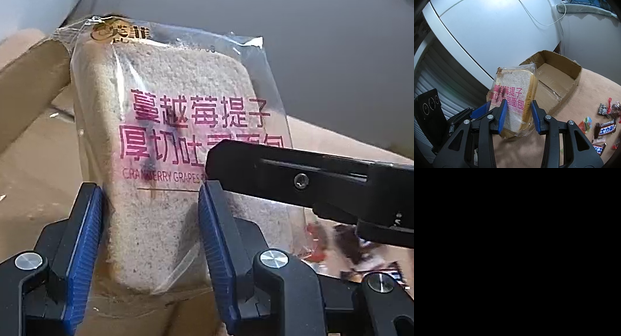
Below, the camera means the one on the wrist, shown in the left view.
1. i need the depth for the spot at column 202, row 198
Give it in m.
It's roughly 0.120 meters from the lens.
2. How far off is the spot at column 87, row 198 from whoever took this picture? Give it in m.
The depth is 0.108 meters.
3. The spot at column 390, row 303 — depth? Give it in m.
0.072 meters.
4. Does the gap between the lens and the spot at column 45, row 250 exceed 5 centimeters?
Yes.
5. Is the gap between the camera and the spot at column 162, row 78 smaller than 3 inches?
No.
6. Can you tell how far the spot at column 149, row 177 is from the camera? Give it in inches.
It's roughly 4.9 inches from the lens.
